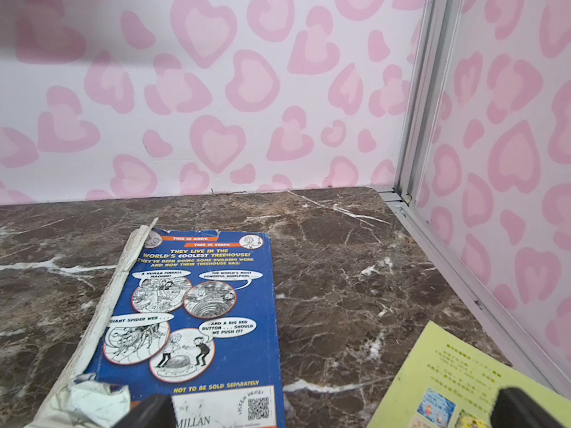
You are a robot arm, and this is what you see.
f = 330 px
How far off is pixel [37, 277] from whoever took this picture? In millimetres, please.
Answer:
Roughly 330 millimetres from the viewpoint.
Where along the depth axis is pixel [515, 399], counting from the camera? In millimetres, please.
Answer:
Around 78 millimetres.
Need the farther of pixel [317, 247] and pixel [105, 81] from the camera.
Answer:
Pixel [105, 81] is farther.
